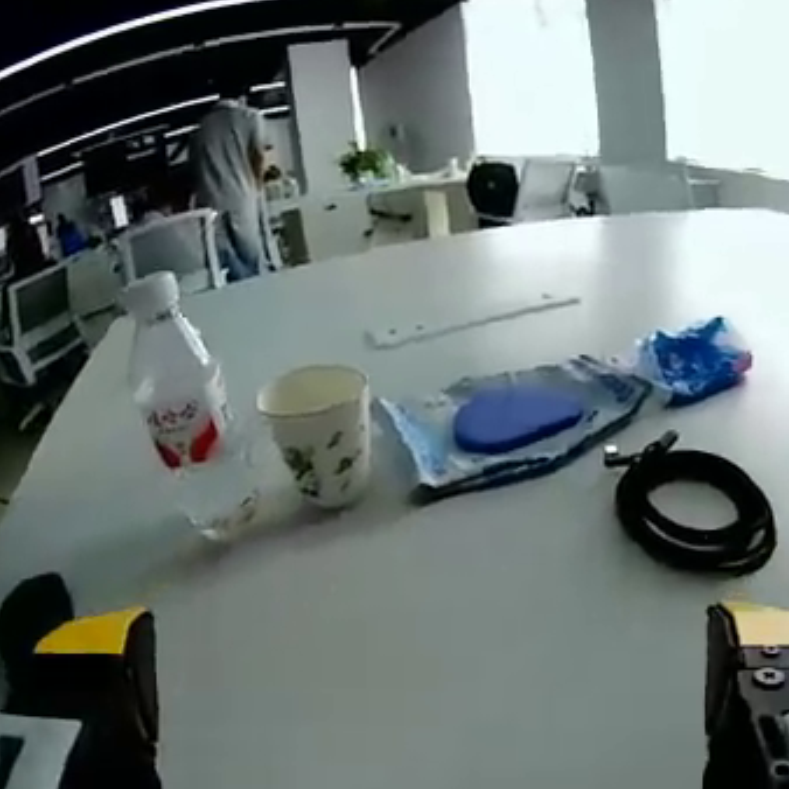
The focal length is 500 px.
Compared with the paper cup, which side edge of the frame is the plastic bottle @ [178, 393] farther from, right or left?
right
From the camera's view, to catch the paper cup before it topples sideways into the plastic bottle @ [178, 393], put the support on its left or right side?
left
